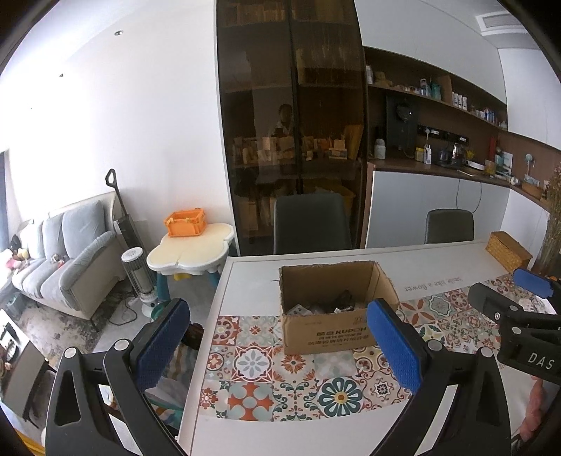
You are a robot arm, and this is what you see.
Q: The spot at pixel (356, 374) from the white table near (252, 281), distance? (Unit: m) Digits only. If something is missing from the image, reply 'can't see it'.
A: 0.425
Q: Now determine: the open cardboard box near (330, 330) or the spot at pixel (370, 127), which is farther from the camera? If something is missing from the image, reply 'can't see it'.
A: spot at pixel (370, 127)
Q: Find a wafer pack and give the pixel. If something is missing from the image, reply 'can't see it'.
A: can't see it
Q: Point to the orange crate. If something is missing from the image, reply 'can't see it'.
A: (185, 223)
